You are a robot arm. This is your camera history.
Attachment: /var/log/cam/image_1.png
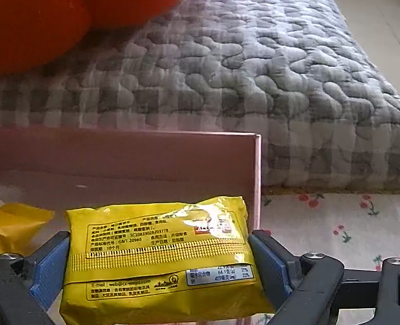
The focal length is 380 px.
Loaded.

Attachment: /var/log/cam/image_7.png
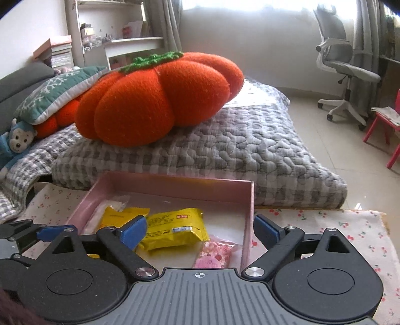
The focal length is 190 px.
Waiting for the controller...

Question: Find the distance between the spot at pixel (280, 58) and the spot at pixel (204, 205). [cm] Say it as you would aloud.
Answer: one hundred ninety-seven centimetres

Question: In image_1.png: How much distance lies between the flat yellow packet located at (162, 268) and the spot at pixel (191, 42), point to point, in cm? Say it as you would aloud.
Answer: twenty-two centimetres

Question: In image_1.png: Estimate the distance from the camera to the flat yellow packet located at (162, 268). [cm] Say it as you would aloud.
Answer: twelve centimetres

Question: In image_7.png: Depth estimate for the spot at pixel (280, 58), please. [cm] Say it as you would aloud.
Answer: one hundred fifty-five centimetres

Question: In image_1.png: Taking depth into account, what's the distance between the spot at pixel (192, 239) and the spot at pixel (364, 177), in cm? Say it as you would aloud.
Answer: eighteen centimetres

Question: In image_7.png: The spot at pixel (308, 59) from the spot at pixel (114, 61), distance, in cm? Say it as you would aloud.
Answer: one hundred ninety centimetres

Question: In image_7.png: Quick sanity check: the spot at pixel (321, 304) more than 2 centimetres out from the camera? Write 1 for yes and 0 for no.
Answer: 1

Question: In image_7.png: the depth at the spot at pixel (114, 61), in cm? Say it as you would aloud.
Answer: one hundred thirty centimetres

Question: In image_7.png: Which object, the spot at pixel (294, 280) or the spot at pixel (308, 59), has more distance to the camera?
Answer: the spot at pixel (308, 59)

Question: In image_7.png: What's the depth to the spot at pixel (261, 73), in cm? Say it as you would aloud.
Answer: one hundred seventy-three centimetres

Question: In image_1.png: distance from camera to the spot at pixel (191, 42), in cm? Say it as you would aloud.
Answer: twenty-nine centimetres

